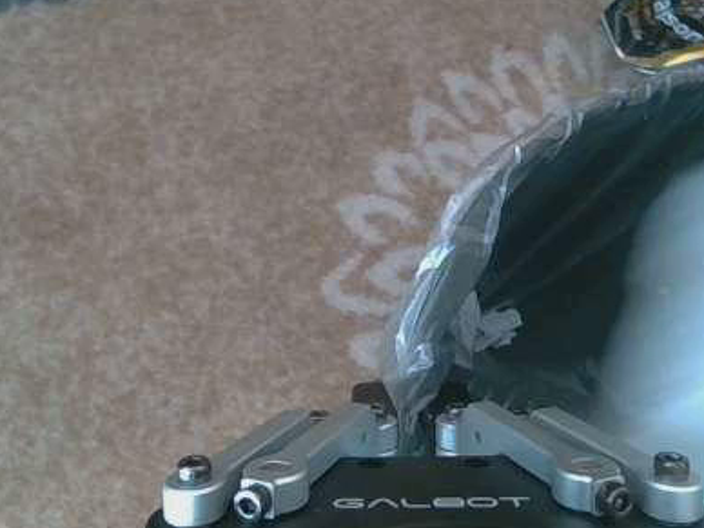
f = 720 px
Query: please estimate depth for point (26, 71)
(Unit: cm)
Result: 50.8 cm, roughly.
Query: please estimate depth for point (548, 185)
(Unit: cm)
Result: 21.3 cm, roughly.
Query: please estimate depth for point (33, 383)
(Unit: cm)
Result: 44.0 cm, roughly.
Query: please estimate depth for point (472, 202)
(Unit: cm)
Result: 18.9 cm, roughly.
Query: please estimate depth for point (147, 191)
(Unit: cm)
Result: 48.7 cm, roughly.
